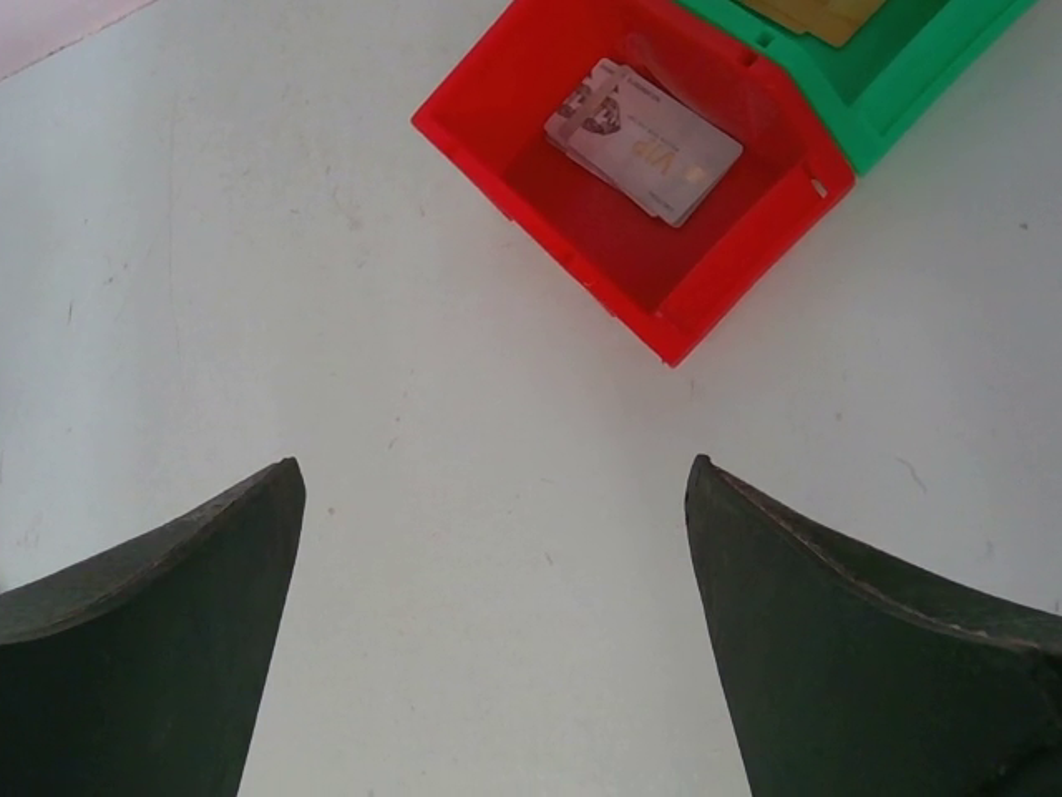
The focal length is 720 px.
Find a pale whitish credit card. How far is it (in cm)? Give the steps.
Position in the image: (641, 141)
Edge pixels: (610, 183), (672, 99)
Span in the image = sqrt((672 - 610)^2 + (183 - 99)^2) = 104 px
True span ≈ 5.6 cm
Distance from the camera = focal length * true span / span in the image = 720 * 5.6 / 104 = 38.8 cm
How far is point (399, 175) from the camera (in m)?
0.468
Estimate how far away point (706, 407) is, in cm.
36.1
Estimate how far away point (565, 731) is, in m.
0.360
